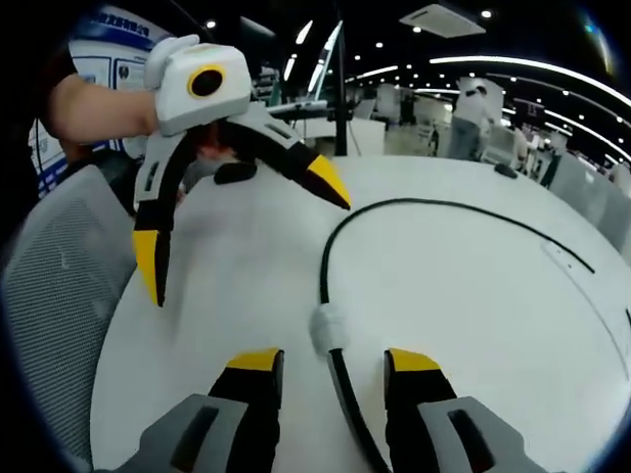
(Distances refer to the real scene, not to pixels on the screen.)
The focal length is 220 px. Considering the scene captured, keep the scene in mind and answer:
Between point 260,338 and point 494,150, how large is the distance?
125.71 inches

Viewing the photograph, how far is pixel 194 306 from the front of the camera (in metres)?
0.160

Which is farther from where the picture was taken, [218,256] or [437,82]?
[437,82]

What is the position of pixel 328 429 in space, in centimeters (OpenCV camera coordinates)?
(0.6, 10.4, 8.2)

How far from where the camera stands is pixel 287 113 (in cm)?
47.2

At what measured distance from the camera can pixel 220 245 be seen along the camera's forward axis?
0.235 m

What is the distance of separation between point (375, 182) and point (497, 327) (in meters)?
0.319

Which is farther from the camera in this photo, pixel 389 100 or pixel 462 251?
pixel 389 100

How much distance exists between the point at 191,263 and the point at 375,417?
22.3cm

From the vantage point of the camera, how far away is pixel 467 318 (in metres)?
0.133

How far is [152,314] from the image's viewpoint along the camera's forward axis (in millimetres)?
149

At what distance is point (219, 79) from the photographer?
0.360ft

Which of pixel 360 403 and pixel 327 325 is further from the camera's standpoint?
pixel 327 325

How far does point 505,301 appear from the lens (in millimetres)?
136

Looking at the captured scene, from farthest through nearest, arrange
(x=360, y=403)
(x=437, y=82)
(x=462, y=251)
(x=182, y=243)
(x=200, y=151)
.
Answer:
(x=437, y=82)
(x=182, y=243)
(x=462, y=251)
(x=200, y=151)
(x=360, y=403)

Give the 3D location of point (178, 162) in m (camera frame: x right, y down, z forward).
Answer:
(-0.104, -0.057, 0.134)

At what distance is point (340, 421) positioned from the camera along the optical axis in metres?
0.086

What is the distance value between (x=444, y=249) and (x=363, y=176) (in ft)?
0.809

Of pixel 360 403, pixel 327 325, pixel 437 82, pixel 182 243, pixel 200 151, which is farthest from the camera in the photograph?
pixel 437 82

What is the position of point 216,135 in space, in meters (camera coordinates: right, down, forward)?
(-0.092, -0.094, 0.169)

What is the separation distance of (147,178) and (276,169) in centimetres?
10.7

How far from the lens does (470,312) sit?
13.7cm
